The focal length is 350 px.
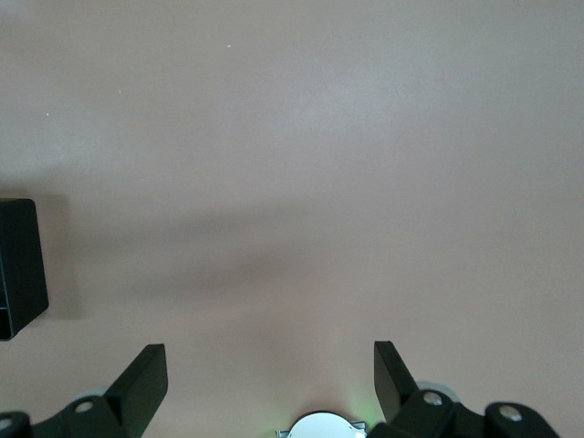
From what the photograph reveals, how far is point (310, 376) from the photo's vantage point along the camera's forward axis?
0.714 metres

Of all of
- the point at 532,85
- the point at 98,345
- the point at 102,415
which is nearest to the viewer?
the point at 102,415

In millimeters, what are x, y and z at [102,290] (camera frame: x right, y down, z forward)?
(-377, 138, 690)

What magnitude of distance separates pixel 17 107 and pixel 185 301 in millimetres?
460

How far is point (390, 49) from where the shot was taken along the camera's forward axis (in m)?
0.583

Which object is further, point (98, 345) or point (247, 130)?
point (98, 345)

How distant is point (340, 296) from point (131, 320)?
41.8cm

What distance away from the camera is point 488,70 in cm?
58.5

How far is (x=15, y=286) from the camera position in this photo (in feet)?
1.964

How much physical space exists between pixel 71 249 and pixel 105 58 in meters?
0.357

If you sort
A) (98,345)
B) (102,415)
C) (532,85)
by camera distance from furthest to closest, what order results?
(98,345), (532,85), (102,415)

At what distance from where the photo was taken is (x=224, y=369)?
2.351 feet

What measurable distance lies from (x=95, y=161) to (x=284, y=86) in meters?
0.368

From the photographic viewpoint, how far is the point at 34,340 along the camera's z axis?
0.717 metres

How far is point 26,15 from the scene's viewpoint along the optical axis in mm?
590

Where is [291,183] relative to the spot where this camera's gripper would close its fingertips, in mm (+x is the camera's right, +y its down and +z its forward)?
(6, -125, 471)

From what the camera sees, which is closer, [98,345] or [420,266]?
[420,266]

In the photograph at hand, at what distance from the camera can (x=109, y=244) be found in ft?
2.196

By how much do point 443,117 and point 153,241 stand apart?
56.9 centimetres

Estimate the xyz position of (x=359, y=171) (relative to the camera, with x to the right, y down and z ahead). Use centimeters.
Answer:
(11.6, -8.7, 62.6)

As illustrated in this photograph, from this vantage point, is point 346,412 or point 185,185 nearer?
point 185,185

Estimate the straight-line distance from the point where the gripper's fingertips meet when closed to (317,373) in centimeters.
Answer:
60.5

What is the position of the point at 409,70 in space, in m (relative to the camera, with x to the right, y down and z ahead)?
(0.193, -0.251, 0.589)

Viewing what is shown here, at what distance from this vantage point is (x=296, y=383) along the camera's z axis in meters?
0.718

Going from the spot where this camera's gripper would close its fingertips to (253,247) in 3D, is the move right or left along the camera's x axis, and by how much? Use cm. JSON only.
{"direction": "left", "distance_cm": 6.6}

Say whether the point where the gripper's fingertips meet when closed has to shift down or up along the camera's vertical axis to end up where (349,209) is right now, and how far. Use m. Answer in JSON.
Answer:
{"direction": "up", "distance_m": 0.080}

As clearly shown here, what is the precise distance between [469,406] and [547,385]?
0.157 meters
